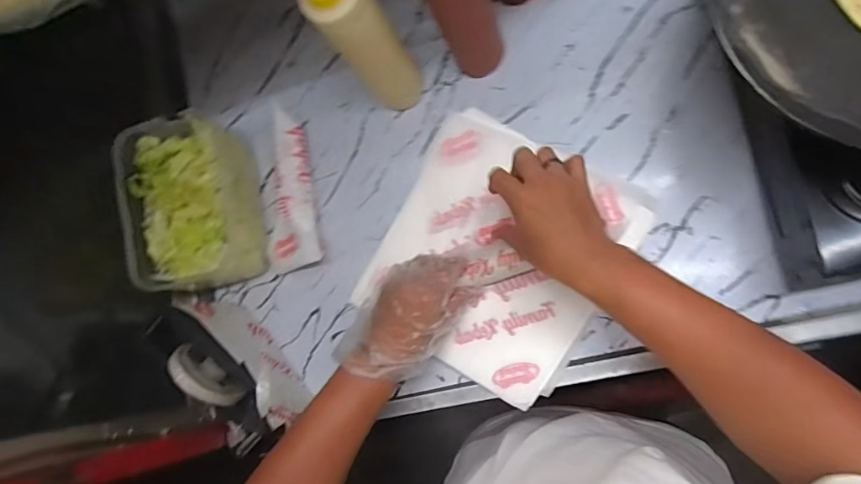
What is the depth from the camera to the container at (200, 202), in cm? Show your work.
Edge pixels: (190, 113), (190, 292)
Physical span parallel to the image plane ≈ 22.2 cm
Span in pixels = 292 − 113 = 179 px
Focal length ≈ 470 px
Depth = focal length × physical span / span in pixels = 470 × 22.2 / 179 = 58.3 cm
